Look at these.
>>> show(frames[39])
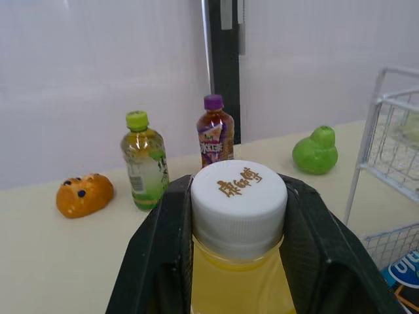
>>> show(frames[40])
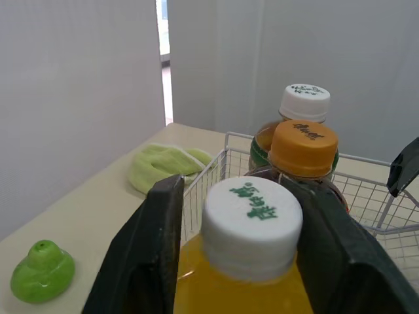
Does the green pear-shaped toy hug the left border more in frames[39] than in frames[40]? No.
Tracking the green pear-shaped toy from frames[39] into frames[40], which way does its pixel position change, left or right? Left.
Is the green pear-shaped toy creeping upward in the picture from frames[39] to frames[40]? No.
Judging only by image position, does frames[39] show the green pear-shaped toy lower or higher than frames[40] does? Higher.
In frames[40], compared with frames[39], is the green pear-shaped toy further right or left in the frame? Left.
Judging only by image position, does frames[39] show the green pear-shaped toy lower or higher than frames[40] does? Higher.
